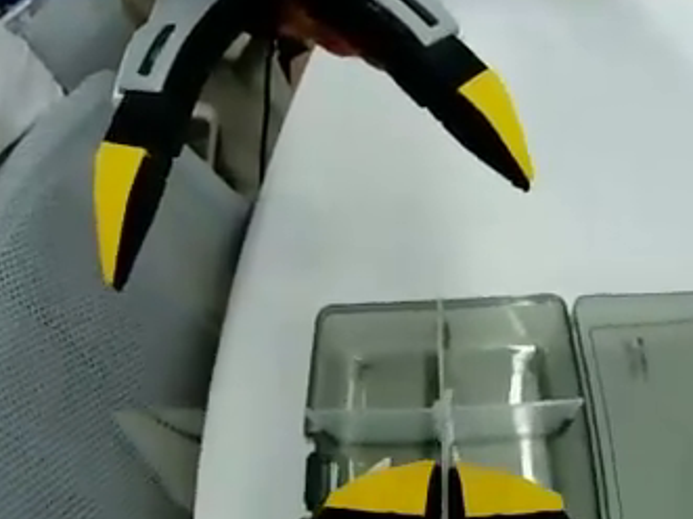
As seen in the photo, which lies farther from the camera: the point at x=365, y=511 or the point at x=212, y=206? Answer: The point at x=212, y=206
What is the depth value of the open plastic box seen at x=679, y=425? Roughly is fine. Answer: Approx. 6 in
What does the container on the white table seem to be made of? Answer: Clear plastic
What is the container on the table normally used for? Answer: It is normally used for storing and sorting small items.
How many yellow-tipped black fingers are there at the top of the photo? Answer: There are two yellow-tipped black fingers at the top.
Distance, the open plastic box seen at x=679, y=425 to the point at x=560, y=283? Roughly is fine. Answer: Approx. 4 in
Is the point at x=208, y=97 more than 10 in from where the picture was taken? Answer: Yes
